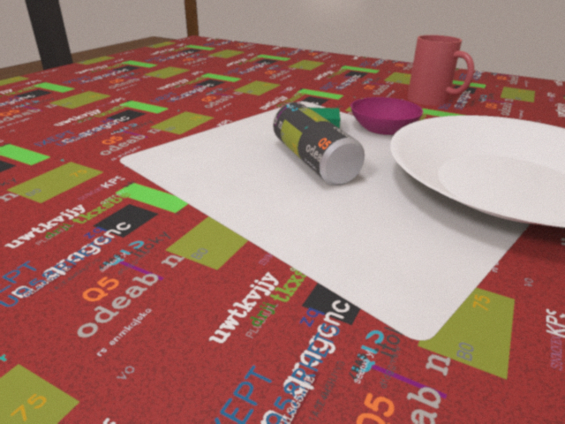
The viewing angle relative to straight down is 58°.
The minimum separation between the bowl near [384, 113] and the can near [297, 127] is 67 mm.
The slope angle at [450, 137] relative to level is 30°.
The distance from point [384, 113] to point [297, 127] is 207 mm.
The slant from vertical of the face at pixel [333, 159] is 1°.
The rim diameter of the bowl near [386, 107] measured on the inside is 94 mm.
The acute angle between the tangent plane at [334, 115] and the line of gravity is 89°.
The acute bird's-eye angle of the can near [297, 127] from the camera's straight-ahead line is 24°.
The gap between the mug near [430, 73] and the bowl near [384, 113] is 94 mm.
